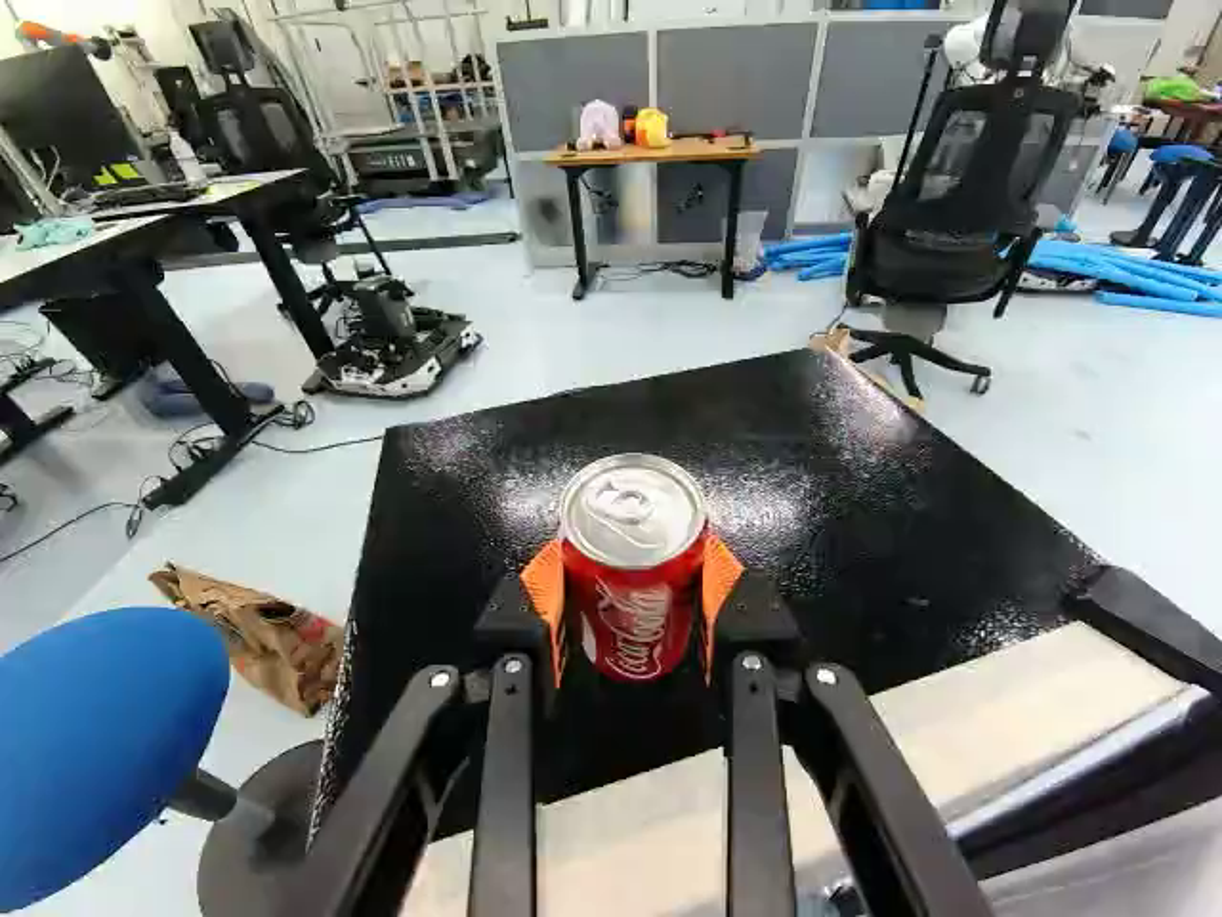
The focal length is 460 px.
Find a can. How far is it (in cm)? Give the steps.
Position in the image: (634, 516)
Opposite edges: (566, 567), (699, 567)
Size in pixels = 699 − 566 = 133 px
Actual size ≈ 4.8 cm
Depth = focal length × actual size / size in pixels = 460 × 4.8 / 133 = 16.6 cm
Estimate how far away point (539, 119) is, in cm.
254.7
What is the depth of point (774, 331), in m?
2.26
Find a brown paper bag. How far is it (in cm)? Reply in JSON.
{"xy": [281, 648], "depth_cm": 89.4}
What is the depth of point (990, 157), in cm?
125.4
